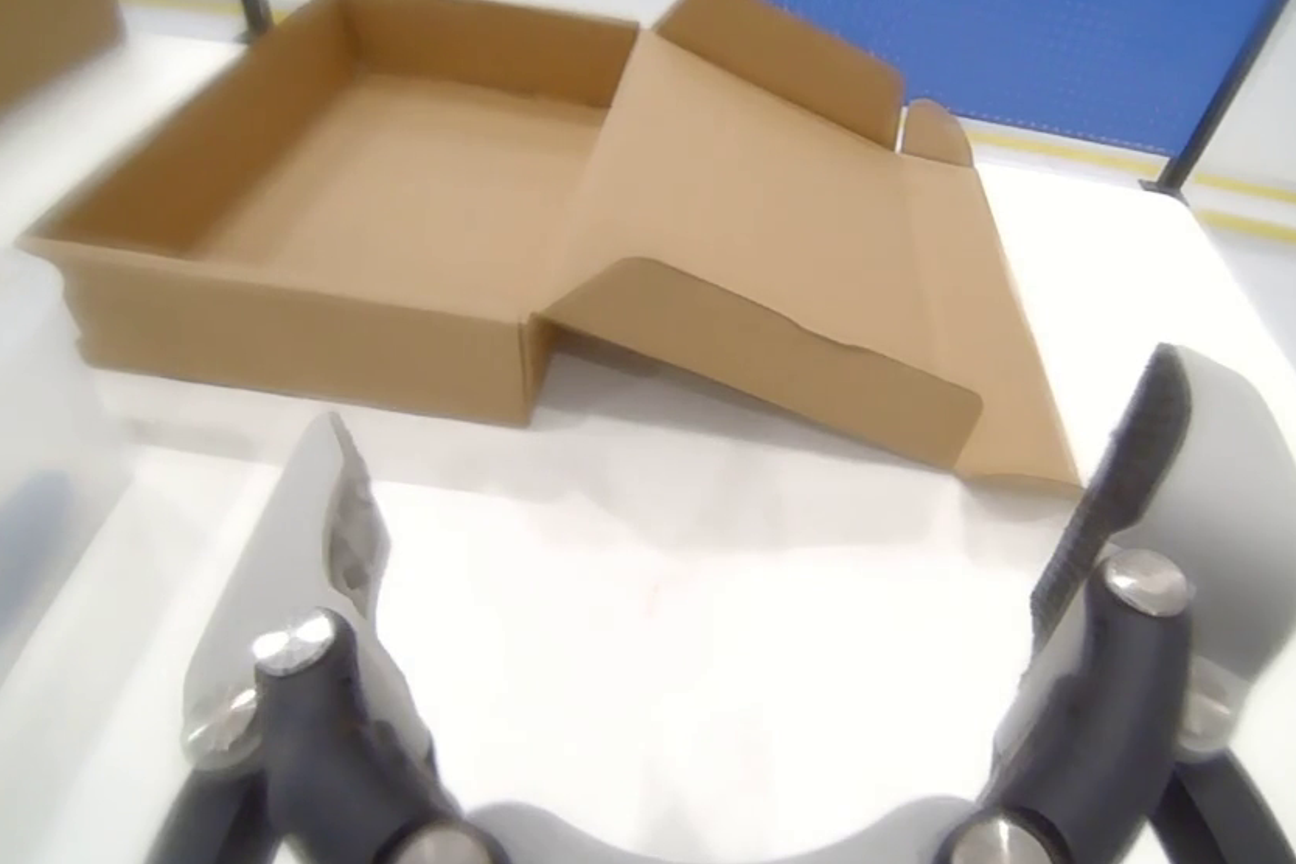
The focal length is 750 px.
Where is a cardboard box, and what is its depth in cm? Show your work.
Location: (407, 187)
Edges: (143, 146), (998, 246)
Size in the image = √((998 − 143)² + (246 − 146)²) = 861 px
Actual size ≈ 48.9 cm
Distance from the camera = focal length × actual size ÷ size in the image = 750 × 48.9 ÷ 861 = 42.6 cm
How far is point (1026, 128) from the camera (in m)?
2.425
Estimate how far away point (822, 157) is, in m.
0.502
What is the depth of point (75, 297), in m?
0.300
